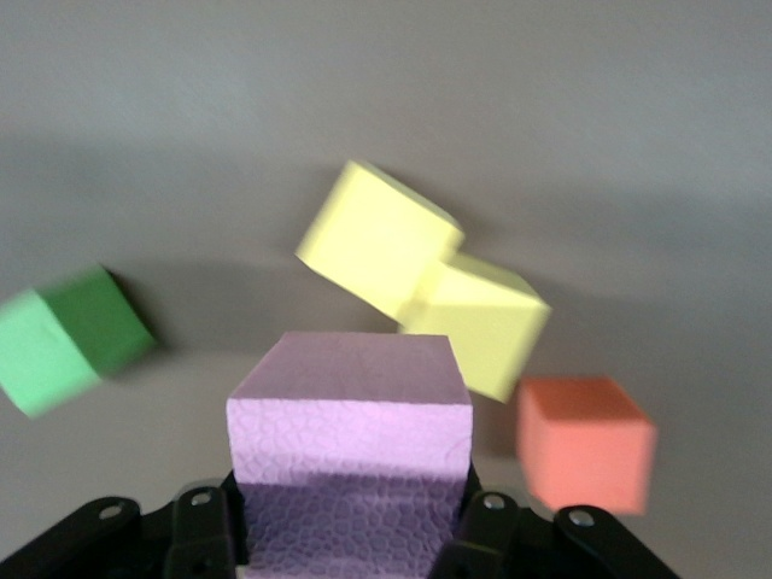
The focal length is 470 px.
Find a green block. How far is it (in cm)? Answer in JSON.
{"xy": [70, 332], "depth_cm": 27.3}
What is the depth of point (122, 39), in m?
0.276
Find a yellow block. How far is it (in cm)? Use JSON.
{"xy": [374, 240], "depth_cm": 24.2}
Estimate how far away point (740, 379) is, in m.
0.313
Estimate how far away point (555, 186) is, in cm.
28.5
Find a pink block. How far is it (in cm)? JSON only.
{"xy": [350, 425], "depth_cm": 11.8}
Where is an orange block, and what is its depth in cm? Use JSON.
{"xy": [585, 439], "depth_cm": 26.6}
